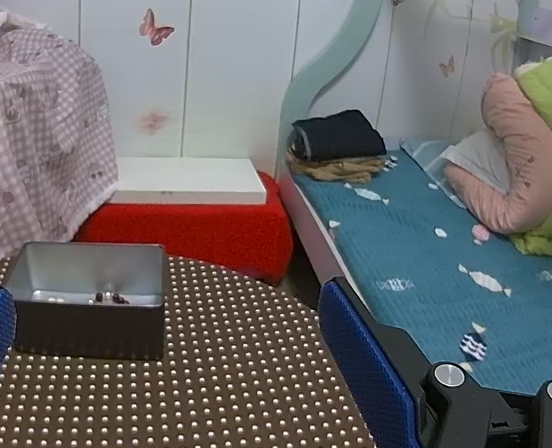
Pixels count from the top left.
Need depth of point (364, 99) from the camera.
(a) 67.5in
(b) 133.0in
(a)
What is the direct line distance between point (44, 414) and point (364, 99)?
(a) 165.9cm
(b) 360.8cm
(a)
